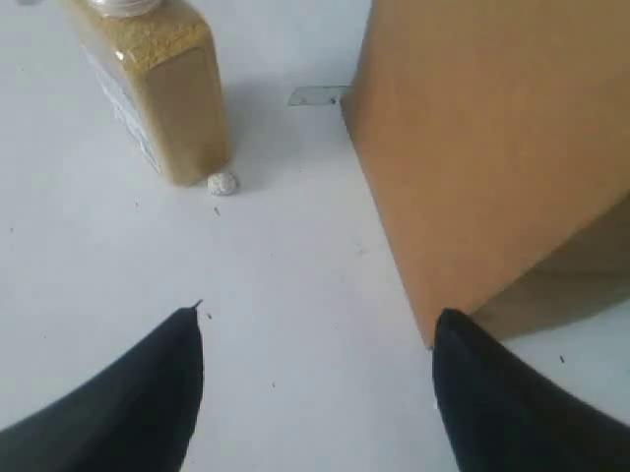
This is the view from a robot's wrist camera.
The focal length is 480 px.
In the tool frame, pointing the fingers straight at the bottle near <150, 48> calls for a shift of 8.3 cm left and 6.4 cm up.
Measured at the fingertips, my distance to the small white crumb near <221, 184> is 23.4 cm.
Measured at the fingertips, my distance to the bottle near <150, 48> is 18.7 cm.
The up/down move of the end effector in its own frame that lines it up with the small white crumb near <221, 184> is 2.7 cm down.
